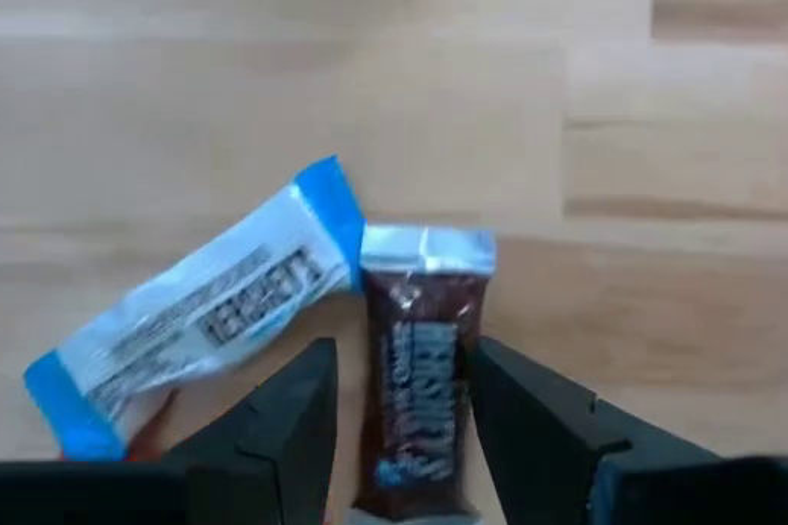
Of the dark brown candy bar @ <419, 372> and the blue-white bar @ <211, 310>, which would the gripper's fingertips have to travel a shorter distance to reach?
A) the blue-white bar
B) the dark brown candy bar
B
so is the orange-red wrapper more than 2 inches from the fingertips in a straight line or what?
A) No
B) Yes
B
